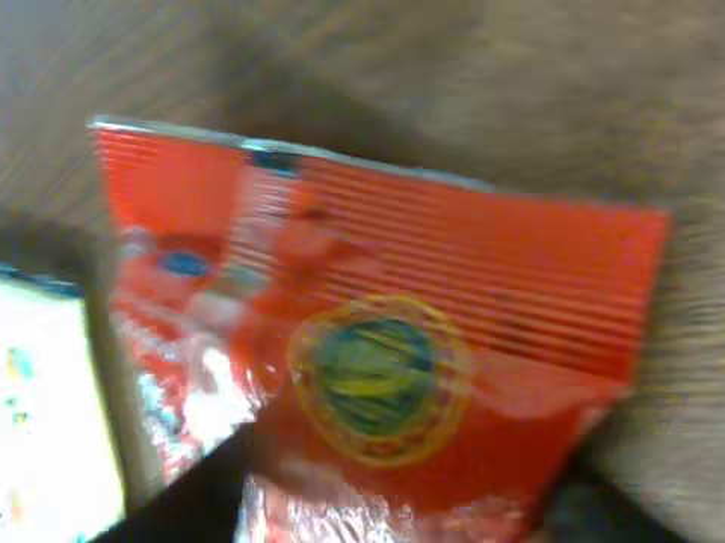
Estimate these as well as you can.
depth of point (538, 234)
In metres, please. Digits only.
0.077
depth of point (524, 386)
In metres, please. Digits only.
0.077
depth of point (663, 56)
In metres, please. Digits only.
0.066
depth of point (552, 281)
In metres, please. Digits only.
0.077
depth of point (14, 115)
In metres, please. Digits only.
0.192
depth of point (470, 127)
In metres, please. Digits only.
0.086
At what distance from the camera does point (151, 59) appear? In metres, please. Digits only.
0.133
